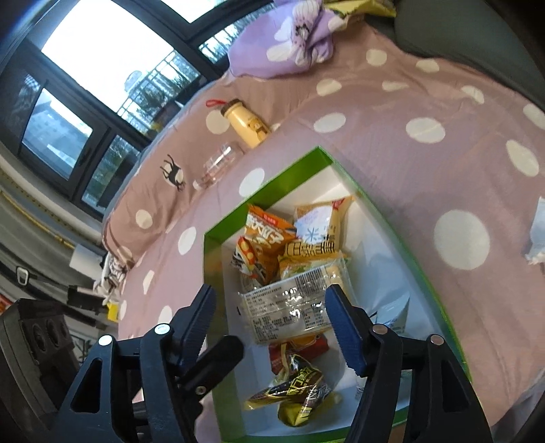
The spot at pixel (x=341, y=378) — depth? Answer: 15.7 cm
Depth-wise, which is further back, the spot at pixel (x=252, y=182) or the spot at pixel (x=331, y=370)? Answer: the spot at pixel (x=252, y=182)
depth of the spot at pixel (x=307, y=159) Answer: 24.1 cm
